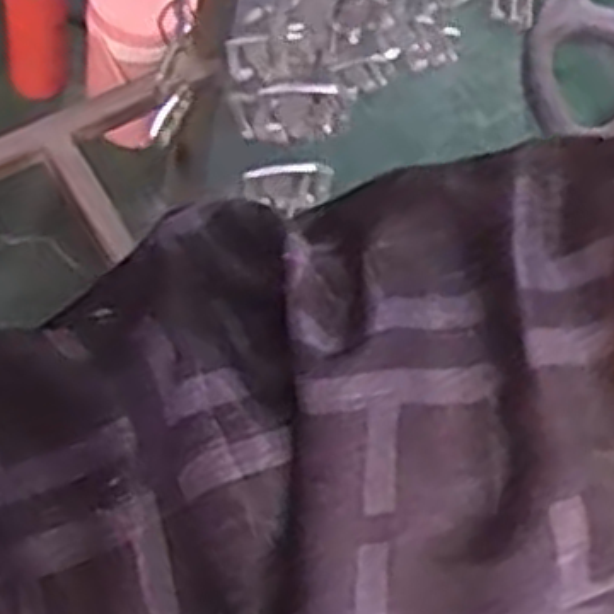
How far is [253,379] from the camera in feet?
0.717

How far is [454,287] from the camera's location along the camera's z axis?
0.217m

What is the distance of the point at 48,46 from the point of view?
157.5 cm

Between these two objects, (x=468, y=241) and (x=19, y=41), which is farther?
(x=19, y=41)

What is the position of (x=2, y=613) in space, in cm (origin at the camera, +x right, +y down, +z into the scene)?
(-4.7, 4.7, 18.9)

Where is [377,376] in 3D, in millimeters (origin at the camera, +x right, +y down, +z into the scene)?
(12, 11, 207)

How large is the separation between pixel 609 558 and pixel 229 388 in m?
0.068

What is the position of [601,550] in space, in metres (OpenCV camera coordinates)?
(0.047, 0.038, 0.202)

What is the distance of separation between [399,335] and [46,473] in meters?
0.064

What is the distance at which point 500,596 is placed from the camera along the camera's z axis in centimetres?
20.2

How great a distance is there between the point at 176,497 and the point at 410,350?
0.153ft

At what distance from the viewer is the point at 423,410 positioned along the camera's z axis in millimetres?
210

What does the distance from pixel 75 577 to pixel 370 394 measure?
57mm

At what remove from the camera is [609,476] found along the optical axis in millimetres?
195

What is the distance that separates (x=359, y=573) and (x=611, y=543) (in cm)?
4.1

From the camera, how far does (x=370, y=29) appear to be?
0.645 meters

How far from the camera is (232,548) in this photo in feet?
0.699

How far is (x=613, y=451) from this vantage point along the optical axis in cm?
19.4

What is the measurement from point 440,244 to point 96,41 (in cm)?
137.0
